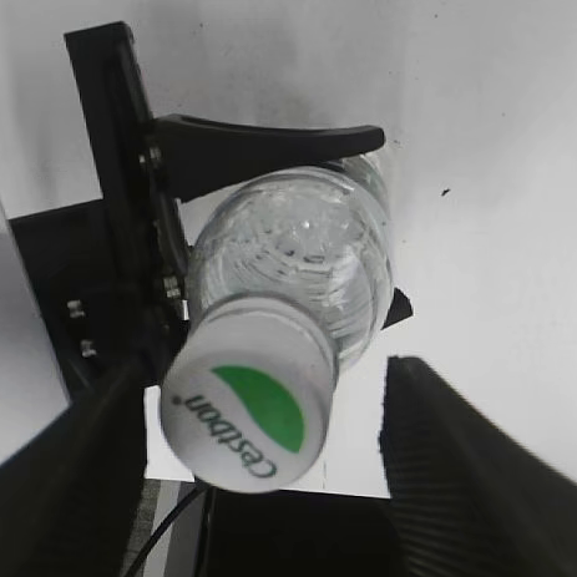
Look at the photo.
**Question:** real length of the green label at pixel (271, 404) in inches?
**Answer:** roughly 0.7 inches

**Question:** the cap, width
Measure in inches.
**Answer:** roughly 1.2 inches

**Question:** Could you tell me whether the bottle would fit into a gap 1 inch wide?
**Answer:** no

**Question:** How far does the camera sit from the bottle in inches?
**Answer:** roughly 6.6 inches

